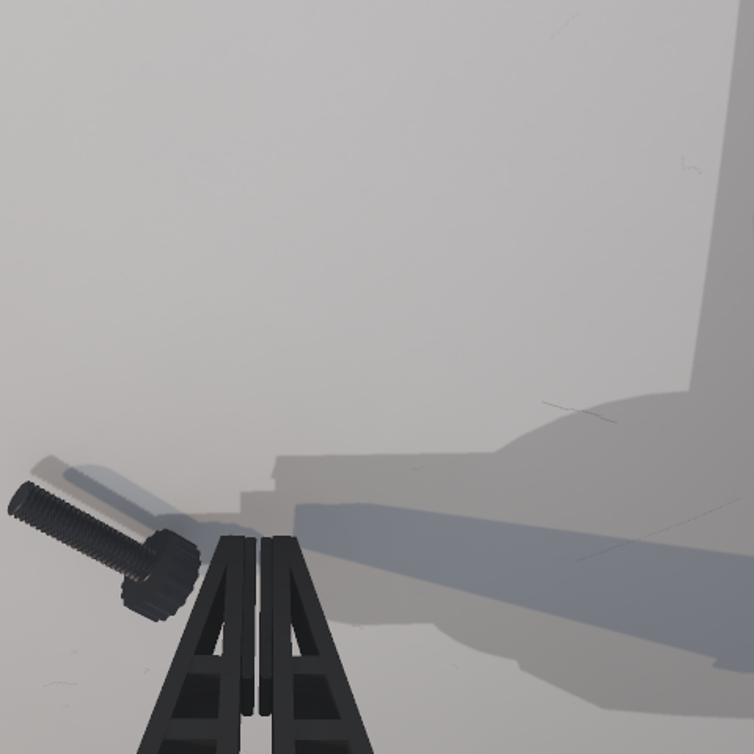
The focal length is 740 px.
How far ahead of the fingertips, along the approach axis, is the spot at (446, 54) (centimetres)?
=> 1.2 centimetres
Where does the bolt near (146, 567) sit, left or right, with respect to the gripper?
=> Left
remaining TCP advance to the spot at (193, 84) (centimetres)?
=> 1.0 centimetres
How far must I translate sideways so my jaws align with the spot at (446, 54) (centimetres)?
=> Right 2.2 centimetres
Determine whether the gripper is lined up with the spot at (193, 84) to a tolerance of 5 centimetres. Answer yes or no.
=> No
